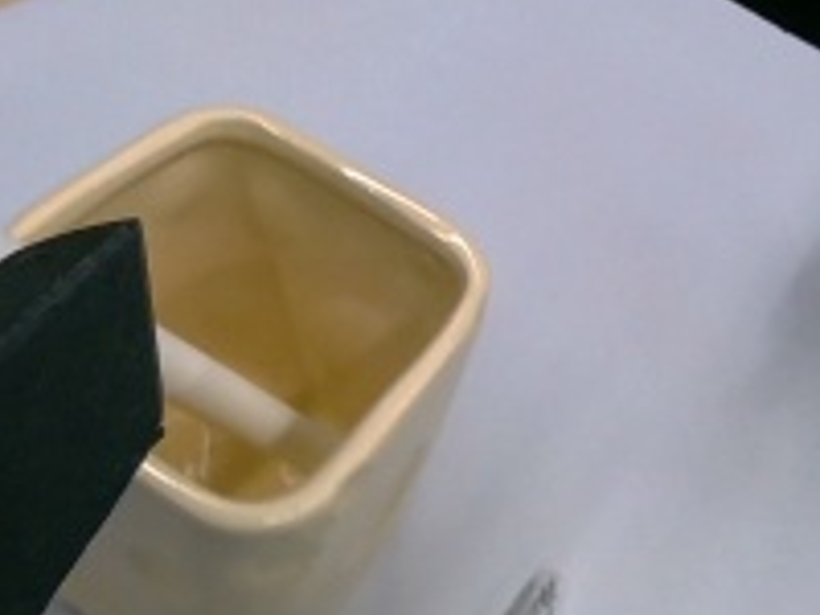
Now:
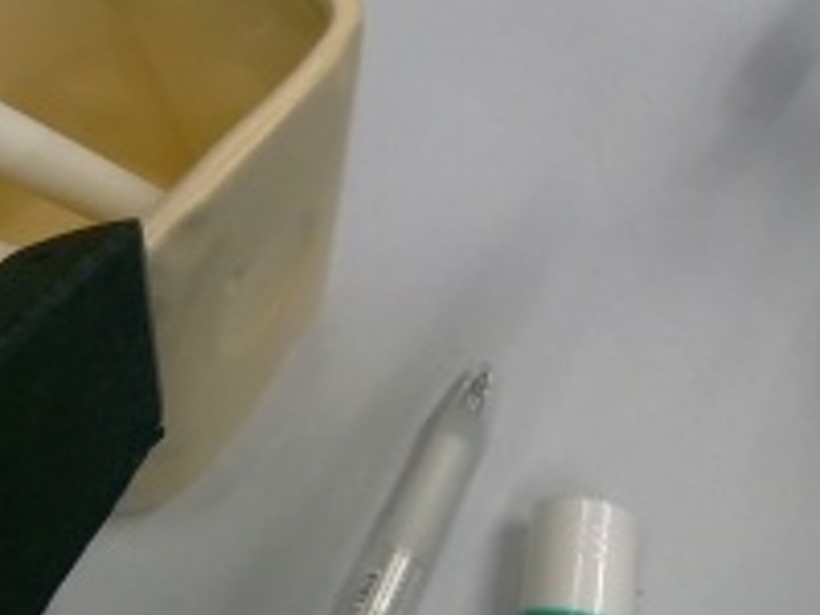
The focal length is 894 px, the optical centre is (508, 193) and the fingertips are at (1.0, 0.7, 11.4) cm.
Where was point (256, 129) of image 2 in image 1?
[409, 386]
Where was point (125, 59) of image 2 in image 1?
[259, 280]
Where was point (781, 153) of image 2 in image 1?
out of view
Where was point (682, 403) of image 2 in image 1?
out of view
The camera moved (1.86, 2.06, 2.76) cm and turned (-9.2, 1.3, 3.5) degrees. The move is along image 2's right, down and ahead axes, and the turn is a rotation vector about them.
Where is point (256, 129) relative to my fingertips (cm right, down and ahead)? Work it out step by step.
Match in image 1: (409, 386)
Lens distortion: small
Without the rotation = (409, 386) rotated by (9.2, -1.3, -3.5) degrees = (398, 246)
Disparity in x = 398 - 256 = 142 px
Pixels from centre = 398 - 508 = -110 px
Depth = (focal length × move right - pixels from centre × move ahead) / disparity = (894 × 1.86 - (-110) × 2.76) / 142 = (1662.84 - (-303.6)) / 142 = 1966.44 / 142 = 13.8 cm
Right of the camera = (x - centre x) × depth / focal length = (256 - 508) × 13.8 / 894 = -3.9 cm
Down from the camera = (y - centre y) × depth / focal length = (129 - 193) × 13.8 / 894 = -1.0 cm
Offset = (right, down, depth) - fingertips = (-3.9, -1.0, 13.8) - (1.0, 0.7, 11.4) = (-4.9, -1.7, 2.4) cm
Would the fingertips close on that exact spot? no
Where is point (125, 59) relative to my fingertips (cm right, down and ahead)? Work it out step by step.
Match in image 1: (259, 280)
Lens distortion: small
Without the rotation = (259, 280) rotated by (9.2, -1.3, -3.5) degrees = (239, 152)
Disparity in x = 239 - 125 = 114 px
Pixels from centre = 239 - 508 = -269 px
Depth = (focal length × move right - pixels from centre × move ahead) / disparity = (894 × 1.86 - (-269) × 2.76) / 114 = (1662.84 - (-742.44)) / 114 = 2405.28 / 114 = 21.1 cm
Right of the camera = (x - centre x) × depth / focal length = (125 - 508) × 21.1 / 894 = -9.0 cm
Down from the camera = (y - centre y) × depth / focal length = (59 - 193) × 21.1 / 894 = -3.2 cm
Offset = (right, down, depth) - fingertips = (-9.0, -3.2, 21.1) - (1.0, 0.7, 11.4) = (-10.0, -3.9, 9.7) cm
Would the fingertips close on that exact spot? no
